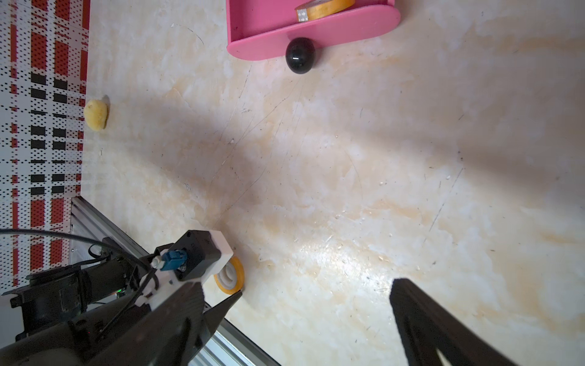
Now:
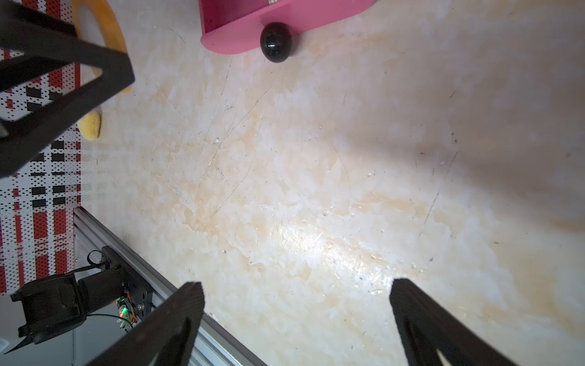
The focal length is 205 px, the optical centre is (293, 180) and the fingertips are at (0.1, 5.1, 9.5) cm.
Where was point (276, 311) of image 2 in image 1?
[283, 306]
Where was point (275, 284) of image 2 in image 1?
[284, 281]
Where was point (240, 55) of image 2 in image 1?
[261, 61]
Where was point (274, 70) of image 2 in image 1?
[294, 79]
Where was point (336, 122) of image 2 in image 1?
[352, 133]
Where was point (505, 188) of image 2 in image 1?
[503, 202]
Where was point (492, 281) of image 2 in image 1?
[487, 285]
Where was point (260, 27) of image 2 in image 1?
[286, 41]
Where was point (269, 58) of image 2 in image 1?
[292, 69]
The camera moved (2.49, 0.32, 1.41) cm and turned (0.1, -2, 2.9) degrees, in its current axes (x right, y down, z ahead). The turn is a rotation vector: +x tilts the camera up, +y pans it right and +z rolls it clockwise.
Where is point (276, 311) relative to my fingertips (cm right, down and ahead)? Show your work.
In image 1: (283, 306)
Lens distortion: small
Without the rotation = (283, 306) rotated by (-0.1, 2, -2.9) degrees = (297, 307)
Disparity in x = 297 - 276 = 21 px
Pixels from centre = 297 - 293 = 4 px
Depth = (focal length * move right - pixels from centre * move ahead) / disparity = (205 * 2.49 - 4 * 1.41) / 21 = (510.45 - 5.64) / 21 = 504.81 / 21 = 24.0 cm
Right of the camera: about -2.0 cm
Down from the camera: about 14.2 cm
From the fingertips = (right, down, depth) - fingertips = (-2.0, 14.2, 24.0) - (0.1, 5.1, 9.5) = (-2.1, 9.1, 14.5) cm
If I closed now, would that point be between the fingertips? no
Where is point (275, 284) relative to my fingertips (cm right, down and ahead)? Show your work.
In image 1: (284, 281)
Lens distortion: small
Without the rotation = (284, 281) rotated by (-0.1, 2, -2.9) degrees = (296, 282)
Disparity in x = 296 - 275 = 21 px
Pixels from centre = 296 - 293 = 3 px
Depth = (focal length * move right - pixels from centre * move ahead) / disparity = (205 * 2.49 - 3 * 1.41) / 21 = (510.45 - 4.23) / 21 = 506.22 / 21 = 24.1 cm
Right of the camera: about -2.1 cm
Down from the camera: about 11.4 cm
From the fingertips = (right, down, depth) - fingertips = (-2.1, 11.4, 24.1) - (0.1, 5.1, 9.5) = (-2.2, 6.3, 14.6) cm
If I closed now, would that point be between the fingertips? no
